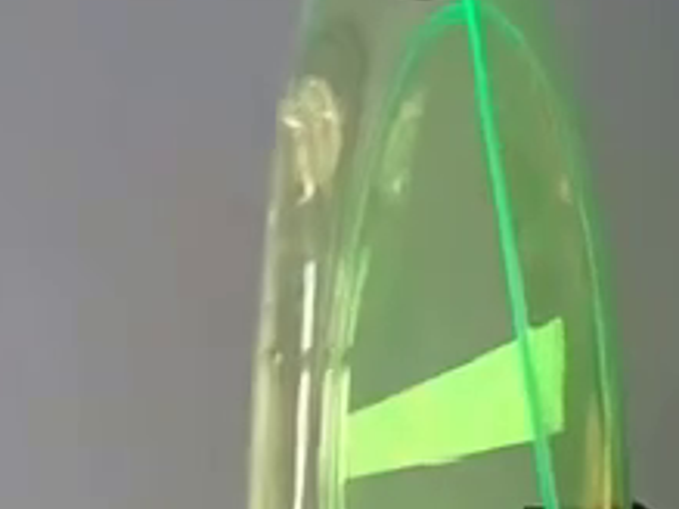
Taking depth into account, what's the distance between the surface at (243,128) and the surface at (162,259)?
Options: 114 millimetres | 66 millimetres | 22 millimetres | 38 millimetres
38 millimetres
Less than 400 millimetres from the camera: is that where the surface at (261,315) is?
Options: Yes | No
Yes
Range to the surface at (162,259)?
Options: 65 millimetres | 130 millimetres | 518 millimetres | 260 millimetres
260 millimetres
